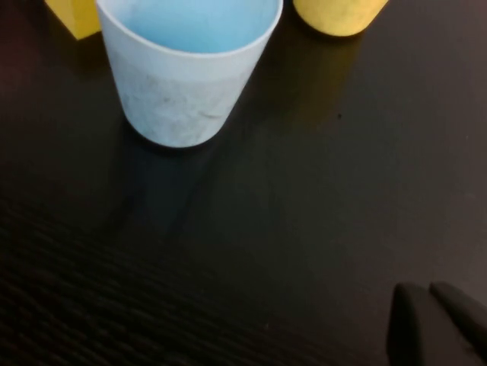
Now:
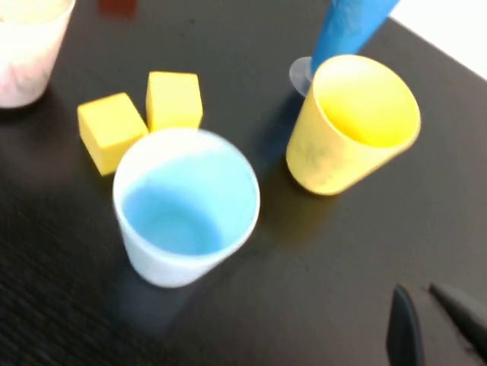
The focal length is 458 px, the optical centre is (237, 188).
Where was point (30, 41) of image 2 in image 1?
out of view
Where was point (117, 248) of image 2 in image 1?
[113, 115]
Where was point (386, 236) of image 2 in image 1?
[423, 73]
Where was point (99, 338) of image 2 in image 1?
[111, 213]
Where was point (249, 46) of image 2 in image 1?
out of view
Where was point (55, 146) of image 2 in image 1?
[14, 12]
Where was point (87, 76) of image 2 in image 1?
out of view
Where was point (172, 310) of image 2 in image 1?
[193, 173]
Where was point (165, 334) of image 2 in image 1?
[190, 200]
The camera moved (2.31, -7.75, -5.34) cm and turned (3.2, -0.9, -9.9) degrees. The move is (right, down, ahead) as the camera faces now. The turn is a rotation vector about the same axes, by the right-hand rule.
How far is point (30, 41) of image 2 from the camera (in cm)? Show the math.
In image 1: out of view, so can't triangulate
Estimated depth: about 28.7 cm
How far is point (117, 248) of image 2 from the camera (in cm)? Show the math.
In image 1: (113, 115)
Lens distortion: small
With the camera's turn undone = (113, 115) rotated by (-3.2, 0.9, 9.9) degrees = (134, 122)
Shift in y = 122 - 248 = -126 px
Pixels from centre = 122 - 188 = -66 px
Depth = (focal length * move down - pixels from centre * move ahead) / shift = (458 * (-7.75) - (-66) * (-5.34)) / (-126) = (-3549.5 - 352.44) / (-126) = -3901.94 / (-126) = 31.0 cm
